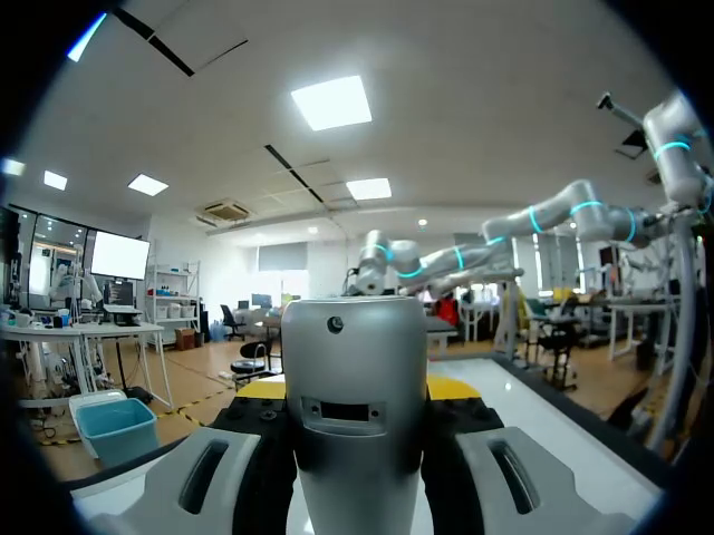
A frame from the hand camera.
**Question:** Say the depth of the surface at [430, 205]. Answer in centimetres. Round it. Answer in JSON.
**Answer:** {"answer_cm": 396}

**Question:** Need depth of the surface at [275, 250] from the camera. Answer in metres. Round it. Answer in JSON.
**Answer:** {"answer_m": 5.49}

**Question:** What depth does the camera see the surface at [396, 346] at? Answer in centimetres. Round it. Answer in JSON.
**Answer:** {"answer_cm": 7}

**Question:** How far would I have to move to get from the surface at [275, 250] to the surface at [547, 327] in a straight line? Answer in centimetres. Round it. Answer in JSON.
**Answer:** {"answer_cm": 568}

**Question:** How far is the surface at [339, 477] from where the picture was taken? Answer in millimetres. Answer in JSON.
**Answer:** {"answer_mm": 62}

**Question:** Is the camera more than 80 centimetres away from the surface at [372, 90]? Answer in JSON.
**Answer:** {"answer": true}

